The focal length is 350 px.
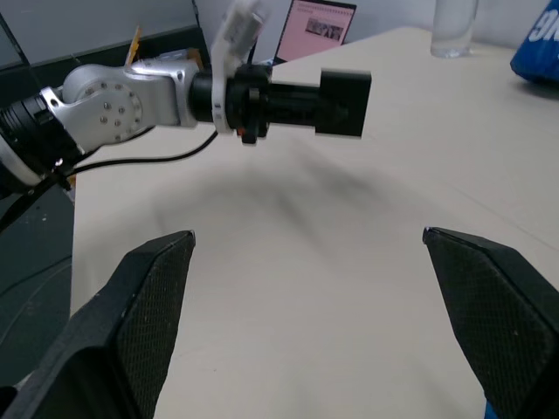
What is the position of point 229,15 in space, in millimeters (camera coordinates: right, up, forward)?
(-36, 153, 269)

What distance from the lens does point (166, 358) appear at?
7.6 centimetres

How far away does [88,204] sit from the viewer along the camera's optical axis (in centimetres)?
42.7

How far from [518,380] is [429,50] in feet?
2.479

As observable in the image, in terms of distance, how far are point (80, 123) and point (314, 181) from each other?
0.777ft

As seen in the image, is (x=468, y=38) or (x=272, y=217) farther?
(x=468, y=38)

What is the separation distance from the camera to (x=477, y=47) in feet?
2.160

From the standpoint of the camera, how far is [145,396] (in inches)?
2.57

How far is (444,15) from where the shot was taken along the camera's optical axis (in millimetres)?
598

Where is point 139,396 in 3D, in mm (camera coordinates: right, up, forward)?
(-25, -35, 63)

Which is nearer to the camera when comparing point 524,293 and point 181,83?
point 524,293

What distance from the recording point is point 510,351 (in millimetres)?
66

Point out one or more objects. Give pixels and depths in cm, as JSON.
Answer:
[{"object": "box", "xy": [345, 104], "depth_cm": 29.6}]

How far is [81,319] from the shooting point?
0.197 feet

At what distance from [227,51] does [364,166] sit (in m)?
0.201

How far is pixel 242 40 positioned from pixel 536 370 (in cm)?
28.4

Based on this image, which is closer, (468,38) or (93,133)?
(93,133)

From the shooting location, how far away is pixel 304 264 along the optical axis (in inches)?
11.95
